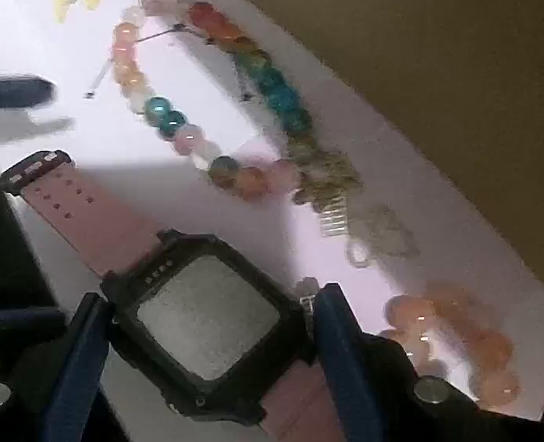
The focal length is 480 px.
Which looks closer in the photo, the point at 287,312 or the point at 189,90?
the point at 287,312

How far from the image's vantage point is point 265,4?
159 millimetres

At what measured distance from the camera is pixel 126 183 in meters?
0.166

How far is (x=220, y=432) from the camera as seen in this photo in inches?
5.22

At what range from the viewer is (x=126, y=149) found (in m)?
0.170

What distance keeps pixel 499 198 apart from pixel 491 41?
2.10 inches

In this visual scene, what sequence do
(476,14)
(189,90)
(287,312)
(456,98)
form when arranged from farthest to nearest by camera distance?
(189,90), (287,312), (456,98), (476,14)

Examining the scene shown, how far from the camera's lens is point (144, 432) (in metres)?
0.138

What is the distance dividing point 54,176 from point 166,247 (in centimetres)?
5.7

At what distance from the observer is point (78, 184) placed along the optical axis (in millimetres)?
148

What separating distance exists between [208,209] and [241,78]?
50mm

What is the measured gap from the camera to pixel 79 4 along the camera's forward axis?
0.204 meters

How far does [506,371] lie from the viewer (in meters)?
0.119

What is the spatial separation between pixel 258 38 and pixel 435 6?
108 mm

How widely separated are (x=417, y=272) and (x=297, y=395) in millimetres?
49

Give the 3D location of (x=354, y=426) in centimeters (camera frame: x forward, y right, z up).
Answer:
(8.3, 1.6, -3.8)

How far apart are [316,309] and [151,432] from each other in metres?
0.068

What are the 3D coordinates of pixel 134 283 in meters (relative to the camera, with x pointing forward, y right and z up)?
(0.118, -0.035, -0.016)

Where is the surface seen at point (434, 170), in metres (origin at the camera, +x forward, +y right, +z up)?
(0.140, 0.050, 0.015)

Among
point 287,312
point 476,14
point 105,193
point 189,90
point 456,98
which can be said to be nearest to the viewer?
point 476,14

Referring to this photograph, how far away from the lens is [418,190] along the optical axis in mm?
140

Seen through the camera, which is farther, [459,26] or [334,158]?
[334,158]

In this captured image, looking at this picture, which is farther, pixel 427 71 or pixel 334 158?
pixel 334 158
